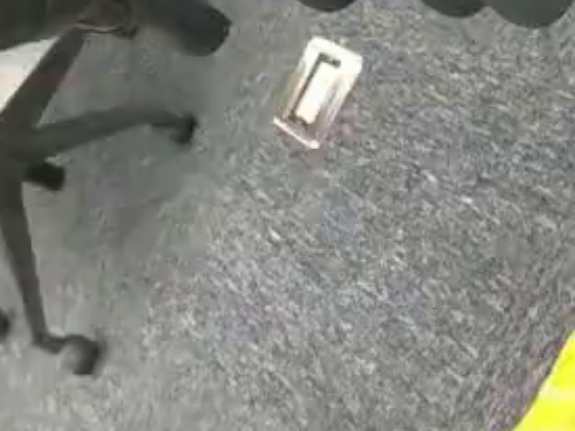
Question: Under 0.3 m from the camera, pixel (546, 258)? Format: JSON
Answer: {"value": false}

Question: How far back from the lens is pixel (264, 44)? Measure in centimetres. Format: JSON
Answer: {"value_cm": 120.3}

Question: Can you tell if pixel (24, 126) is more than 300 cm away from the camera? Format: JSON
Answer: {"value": false}

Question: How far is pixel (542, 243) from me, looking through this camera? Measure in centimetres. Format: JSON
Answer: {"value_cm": 75.1}

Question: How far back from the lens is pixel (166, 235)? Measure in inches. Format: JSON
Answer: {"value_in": 49.8}

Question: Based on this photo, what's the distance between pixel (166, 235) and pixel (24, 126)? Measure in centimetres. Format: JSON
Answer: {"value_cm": 29.3}

